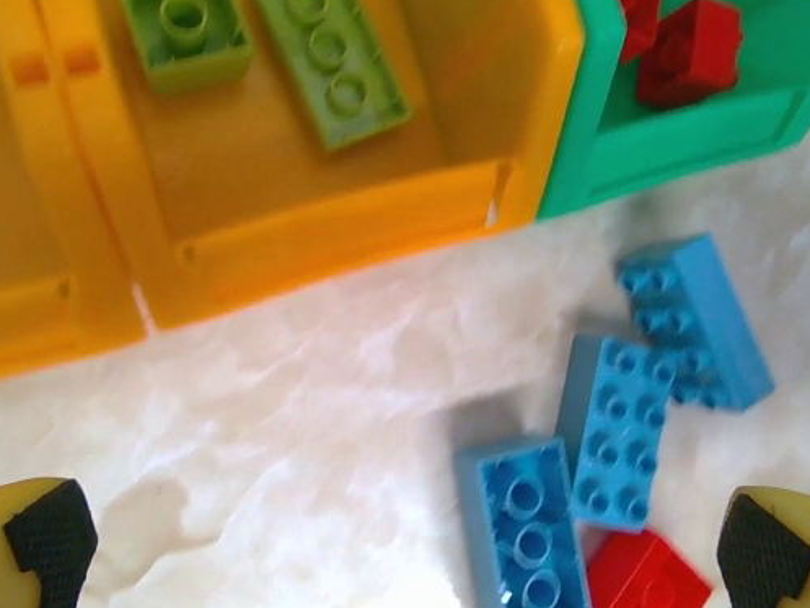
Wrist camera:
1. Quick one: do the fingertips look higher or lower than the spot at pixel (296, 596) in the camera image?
higher
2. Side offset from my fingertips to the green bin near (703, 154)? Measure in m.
0.106 metres right
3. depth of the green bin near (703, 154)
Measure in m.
0.225 metres
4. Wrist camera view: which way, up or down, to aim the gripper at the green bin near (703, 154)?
up
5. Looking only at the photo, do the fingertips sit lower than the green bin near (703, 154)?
yes
